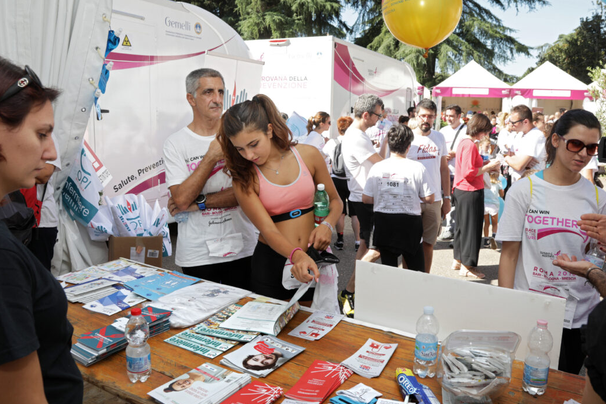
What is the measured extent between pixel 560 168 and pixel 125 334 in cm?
218

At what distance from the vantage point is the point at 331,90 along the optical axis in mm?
8588

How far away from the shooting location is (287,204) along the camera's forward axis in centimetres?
243

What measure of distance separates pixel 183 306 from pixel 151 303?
18 cm

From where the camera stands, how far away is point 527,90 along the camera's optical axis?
15.8 metres

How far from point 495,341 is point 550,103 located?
2562 cm

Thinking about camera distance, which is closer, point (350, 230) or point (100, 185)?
point (100, 185)

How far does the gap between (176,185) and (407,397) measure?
1.78 m

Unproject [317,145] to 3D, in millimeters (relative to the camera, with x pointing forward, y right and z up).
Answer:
(6308, 199, 795)

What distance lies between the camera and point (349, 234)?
719 cm

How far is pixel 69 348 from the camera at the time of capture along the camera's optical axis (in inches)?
46.7

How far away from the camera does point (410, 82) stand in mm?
14092

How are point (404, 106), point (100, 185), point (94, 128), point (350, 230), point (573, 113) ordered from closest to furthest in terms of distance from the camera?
point (573, 113) → point (100, 185) → point (94, 128) → point (350, 230) → point (404, 106)

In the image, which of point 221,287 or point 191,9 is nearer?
point 221,287

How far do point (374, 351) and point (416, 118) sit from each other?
3.80 meters

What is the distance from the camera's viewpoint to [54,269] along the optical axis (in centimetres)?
304

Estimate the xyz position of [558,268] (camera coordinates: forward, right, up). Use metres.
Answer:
(2.20, 1.25, -0.33)

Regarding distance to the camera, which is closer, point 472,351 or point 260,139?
point 472,351

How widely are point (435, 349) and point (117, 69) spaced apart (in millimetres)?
4427

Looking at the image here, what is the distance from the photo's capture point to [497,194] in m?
6.19

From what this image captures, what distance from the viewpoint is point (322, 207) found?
2517 mm

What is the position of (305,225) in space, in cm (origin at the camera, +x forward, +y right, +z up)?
(249, 1, -13)

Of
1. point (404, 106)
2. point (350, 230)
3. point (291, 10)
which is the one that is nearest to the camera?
point (350, 230)
